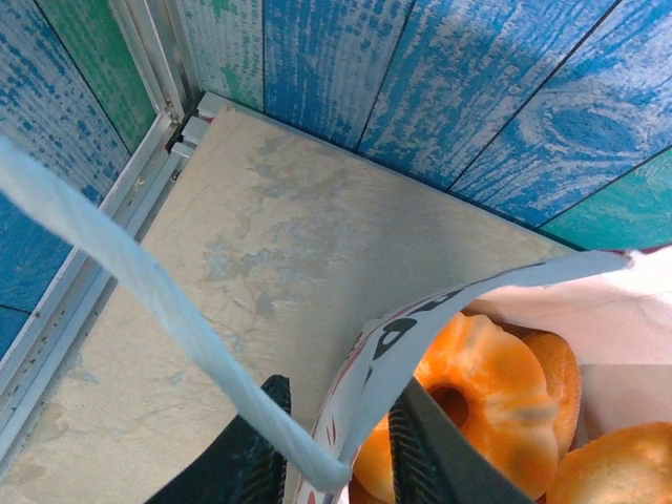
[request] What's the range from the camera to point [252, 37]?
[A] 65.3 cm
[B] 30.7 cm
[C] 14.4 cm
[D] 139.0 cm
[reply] [B] 30.7 cm
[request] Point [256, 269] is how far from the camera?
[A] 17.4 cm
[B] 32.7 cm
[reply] [B] 32.7 cm
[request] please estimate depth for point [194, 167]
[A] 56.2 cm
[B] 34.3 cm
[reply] [B] 34.3 cm
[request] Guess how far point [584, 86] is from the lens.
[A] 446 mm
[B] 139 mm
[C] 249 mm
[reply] [C] 249 mm
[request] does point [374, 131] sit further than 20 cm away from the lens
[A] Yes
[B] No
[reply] [A] Yes
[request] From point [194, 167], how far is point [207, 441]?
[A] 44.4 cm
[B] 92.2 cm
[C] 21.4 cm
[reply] [C] 21.4 cm
